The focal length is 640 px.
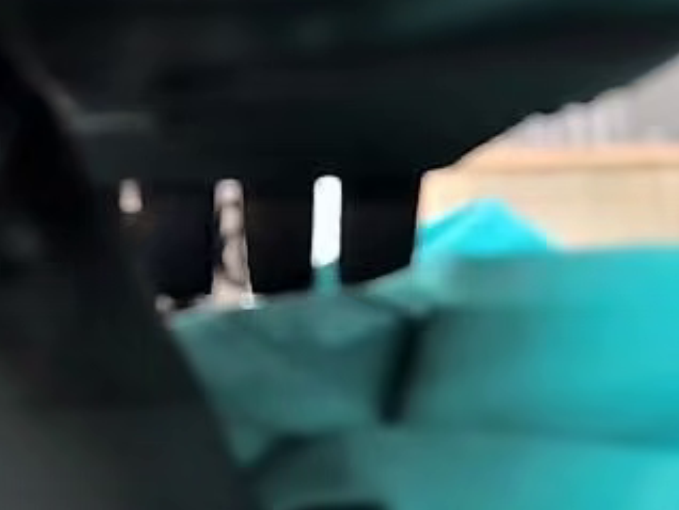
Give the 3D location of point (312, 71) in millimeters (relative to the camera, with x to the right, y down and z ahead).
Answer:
(-3, -17, 63)

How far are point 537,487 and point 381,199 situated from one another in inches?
1.98

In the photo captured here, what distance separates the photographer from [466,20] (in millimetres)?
60

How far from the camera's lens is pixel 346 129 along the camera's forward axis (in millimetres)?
73

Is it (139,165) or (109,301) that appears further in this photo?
(139,165)

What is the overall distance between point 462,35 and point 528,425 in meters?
0.045

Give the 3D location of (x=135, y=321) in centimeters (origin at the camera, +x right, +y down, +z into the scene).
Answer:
(-1.8, 0.6, 5.4)

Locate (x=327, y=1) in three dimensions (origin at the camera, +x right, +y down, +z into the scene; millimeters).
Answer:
(-1, -21, 55)

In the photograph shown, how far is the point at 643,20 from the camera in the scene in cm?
6.5

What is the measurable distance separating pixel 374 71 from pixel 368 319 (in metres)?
0.033

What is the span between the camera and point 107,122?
0.065m

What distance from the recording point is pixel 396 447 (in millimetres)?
75

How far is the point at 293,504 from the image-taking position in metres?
0.070

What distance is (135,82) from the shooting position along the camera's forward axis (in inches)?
2.41

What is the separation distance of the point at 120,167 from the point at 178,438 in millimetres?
33

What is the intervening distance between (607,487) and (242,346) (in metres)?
0.045

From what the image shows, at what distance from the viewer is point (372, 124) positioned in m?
0.073

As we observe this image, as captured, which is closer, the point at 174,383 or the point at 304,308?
the point at 174,383

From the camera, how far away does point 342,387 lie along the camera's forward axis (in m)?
0.078

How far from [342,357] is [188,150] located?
0.031 metres
